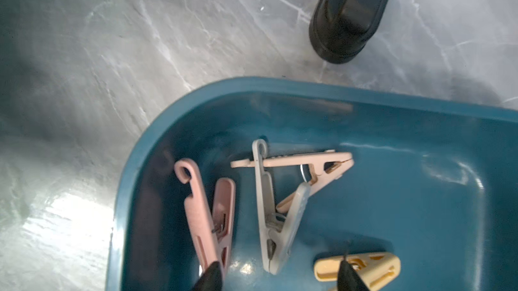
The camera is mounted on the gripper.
Prompt: When pixel columns are numbered from the right, which object has the smaller column index, the grey-white plastic clothespin near (291, 224) or the short yellow plastic clothespin near (372, 272)?
Response: the short yellow plastic clothespin

Prompt: After turning the printed photo 180 degrees, which side of the grey-white plastic clothespin near (291, 224) is the short yellow plastic clothespin near (372, 272) on, right or left?
Response: left

